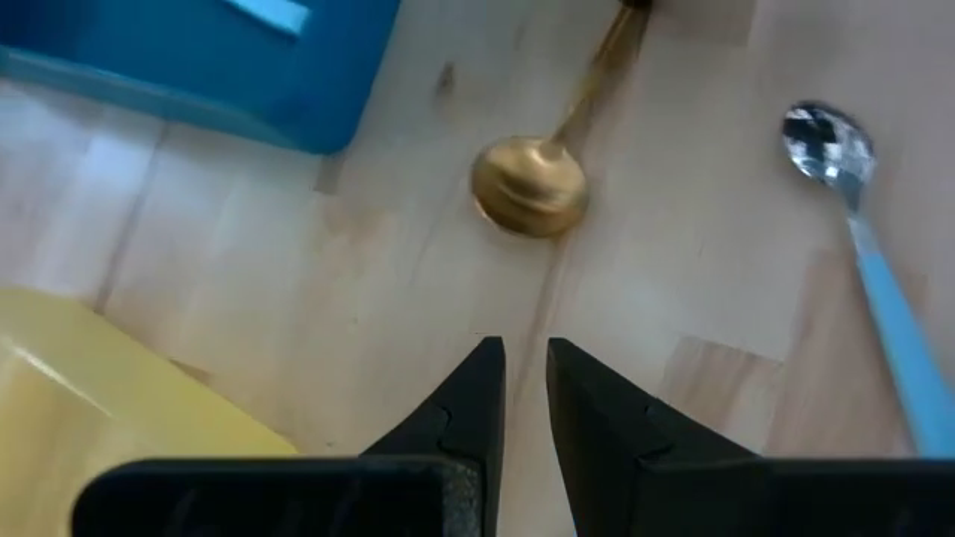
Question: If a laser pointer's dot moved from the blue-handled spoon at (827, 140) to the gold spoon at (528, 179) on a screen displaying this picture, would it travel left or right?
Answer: left

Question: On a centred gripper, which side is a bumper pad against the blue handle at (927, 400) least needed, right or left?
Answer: left

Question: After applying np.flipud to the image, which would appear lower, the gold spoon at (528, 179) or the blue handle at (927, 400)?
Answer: the gold spoon

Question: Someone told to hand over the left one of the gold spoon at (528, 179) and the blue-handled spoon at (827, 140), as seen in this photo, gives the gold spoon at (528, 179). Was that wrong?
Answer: no

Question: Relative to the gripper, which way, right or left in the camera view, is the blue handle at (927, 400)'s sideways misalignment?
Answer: right

